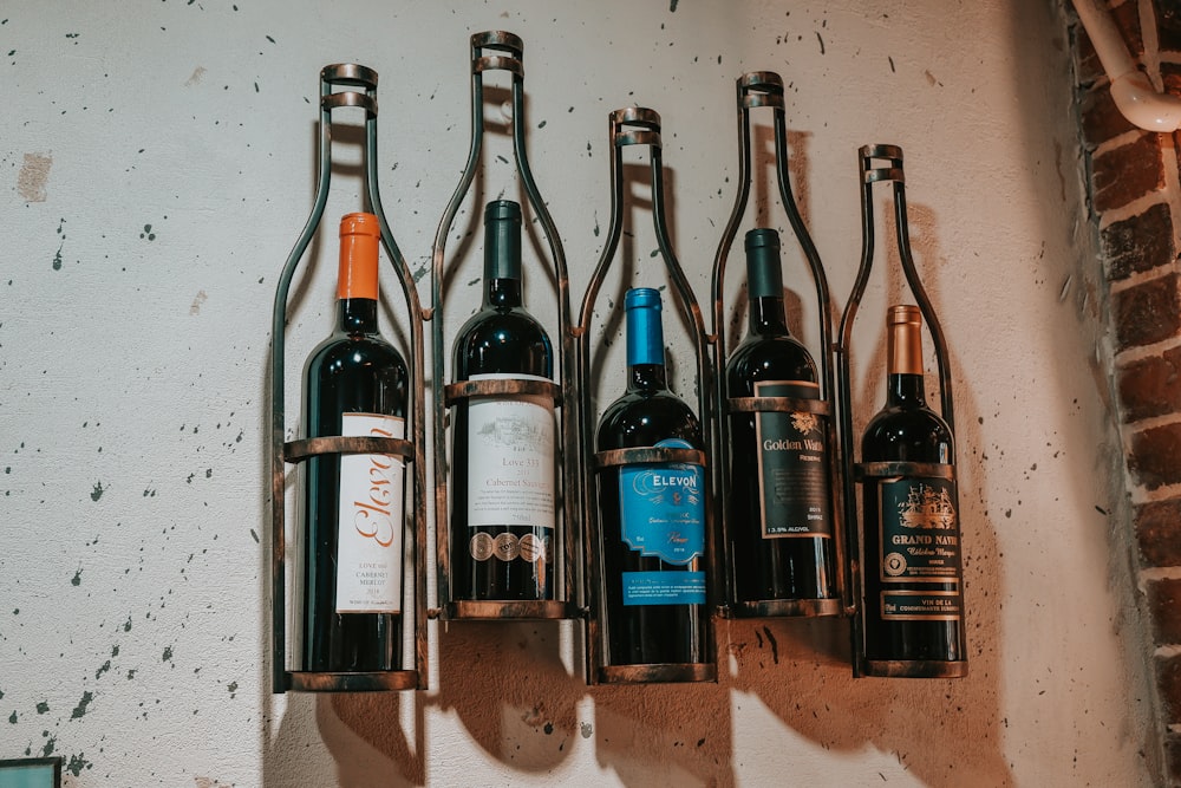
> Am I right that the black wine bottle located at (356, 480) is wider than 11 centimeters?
no
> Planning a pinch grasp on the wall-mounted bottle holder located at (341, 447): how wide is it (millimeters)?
About 101 millimeters across.
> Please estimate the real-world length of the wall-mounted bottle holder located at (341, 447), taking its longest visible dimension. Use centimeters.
Best guess, 43.0 centimeters.
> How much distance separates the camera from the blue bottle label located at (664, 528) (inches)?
Around 50.3 inches.
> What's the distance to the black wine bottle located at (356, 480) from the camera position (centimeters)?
120.7 centimeters, roughly.
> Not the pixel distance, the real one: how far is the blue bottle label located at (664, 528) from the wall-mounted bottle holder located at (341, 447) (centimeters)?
Close to 23.3 centimeters.
